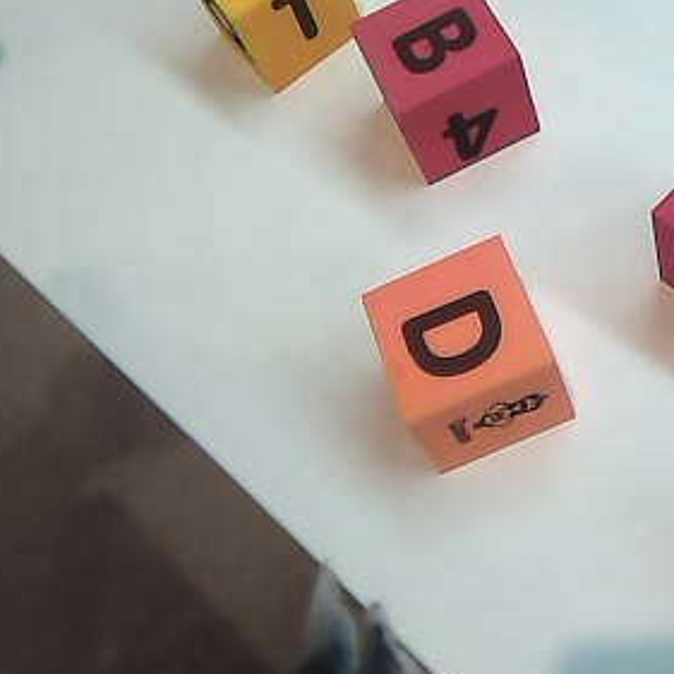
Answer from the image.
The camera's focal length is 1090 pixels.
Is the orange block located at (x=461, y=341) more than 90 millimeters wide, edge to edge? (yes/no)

No

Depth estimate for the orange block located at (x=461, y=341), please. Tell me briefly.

345 millimeters, roughly.

